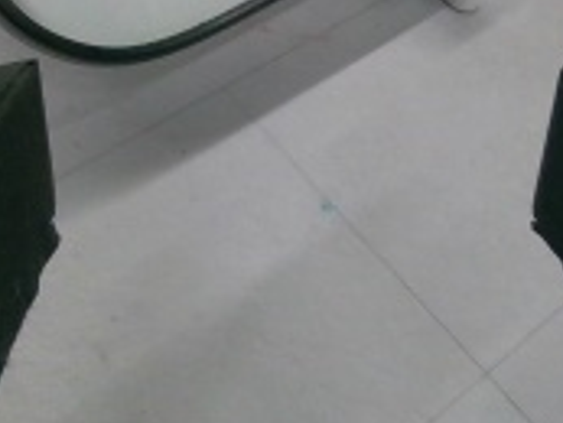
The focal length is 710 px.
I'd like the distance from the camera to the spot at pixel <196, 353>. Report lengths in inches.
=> About 5.7 in.
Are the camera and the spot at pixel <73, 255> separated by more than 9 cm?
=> yes
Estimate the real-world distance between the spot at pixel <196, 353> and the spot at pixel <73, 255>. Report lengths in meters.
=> Around 0.035 m.
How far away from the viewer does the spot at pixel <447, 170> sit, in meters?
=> Roughly 0.172 m.
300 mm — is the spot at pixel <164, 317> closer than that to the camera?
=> yes
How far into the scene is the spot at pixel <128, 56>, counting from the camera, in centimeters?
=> That's 14.3 cm.
